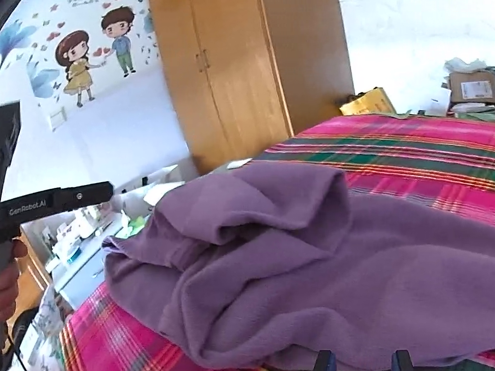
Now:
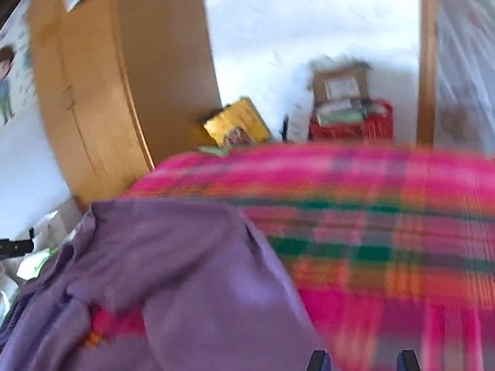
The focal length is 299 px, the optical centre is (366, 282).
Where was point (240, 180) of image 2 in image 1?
[427, 136]
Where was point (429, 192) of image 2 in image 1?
out of view
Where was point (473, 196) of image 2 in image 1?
out of view
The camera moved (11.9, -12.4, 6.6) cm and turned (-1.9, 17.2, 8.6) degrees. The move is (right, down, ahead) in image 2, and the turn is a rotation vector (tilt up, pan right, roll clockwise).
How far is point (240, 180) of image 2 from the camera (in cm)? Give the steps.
Match in image 1: (427, 136)
Lens distortion: too large to triangulate
Depth ~ 41.6 cm
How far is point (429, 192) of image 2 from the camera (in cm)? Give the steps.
Match in image 1: out of view, so can't triangulate
Depth ~ 38.0 cm
